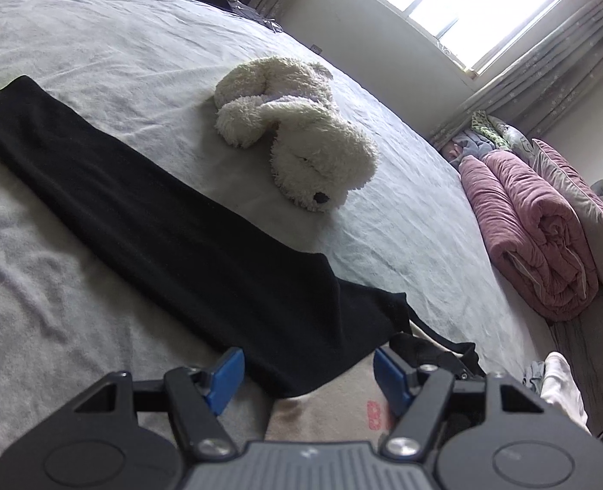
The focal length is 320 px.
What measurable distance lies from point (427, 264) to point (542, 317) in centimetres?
75.4

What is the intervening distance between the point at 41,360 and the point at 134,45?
515mm

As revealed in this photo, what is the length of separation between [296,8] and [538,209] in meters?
2.12

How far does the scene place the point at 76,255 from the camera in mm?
185

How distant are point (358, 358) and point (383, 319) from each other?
0.07 meters

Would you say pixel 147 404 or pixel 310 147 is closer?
pixel 147 404

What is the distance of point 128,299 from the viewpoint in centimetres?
19.3

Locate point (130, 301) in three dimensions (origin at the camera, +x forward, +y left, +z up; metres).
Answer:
(0.192, 0.115, -0.036)

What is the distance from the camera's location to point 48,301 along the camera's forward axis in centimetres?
15.5

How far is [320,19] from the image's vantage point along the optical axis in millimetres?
1921

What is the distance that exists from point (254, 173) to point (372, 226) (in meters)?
0.20

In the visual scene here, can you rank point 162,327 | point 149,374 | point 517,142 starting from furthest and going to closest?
point 517,142, point 162,327, point 149,374

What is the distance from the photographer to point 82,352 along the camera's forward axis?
15.2 centimetres

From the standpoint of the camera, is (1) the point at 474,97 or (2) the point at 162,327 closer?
(2) the point at 162,327

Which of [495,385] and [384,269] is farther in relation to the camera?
[384,269]

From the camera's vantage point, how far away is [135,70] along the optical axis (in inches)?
14.37

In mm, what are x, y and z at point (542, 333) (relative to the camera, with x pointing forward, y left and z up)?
(763, -746, -254)

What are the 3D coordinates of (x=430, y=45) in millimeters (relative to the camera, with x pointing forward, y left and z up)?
(1854, -899, 1457)

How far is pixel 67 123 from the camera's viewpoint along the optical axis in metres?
0.24

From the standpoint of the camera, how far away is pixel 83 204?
0.20 meters

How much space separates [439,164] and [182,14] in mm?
1040

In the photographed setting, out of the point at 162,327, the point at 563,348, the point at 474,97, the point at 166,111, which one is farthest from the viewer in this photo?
the point at 474,97

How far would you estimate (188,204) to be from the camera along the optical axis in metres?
0.27
